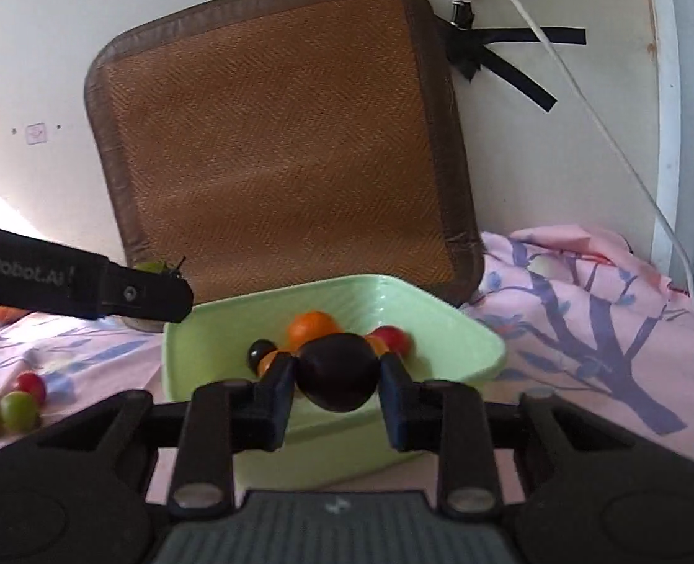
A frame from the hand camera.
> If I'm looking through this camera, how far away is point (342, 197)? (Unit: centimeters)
45.2 cm
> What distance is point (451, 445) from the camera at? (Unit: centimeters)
7.4 cm
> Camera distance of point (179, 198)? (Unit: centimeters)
46.4 cm
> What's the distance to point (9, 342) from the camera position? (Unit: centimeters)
38.7 cm
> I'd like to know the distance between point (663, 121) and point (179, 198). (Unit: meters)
0.557 m
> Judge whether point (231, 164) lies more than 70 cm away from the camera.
Nope
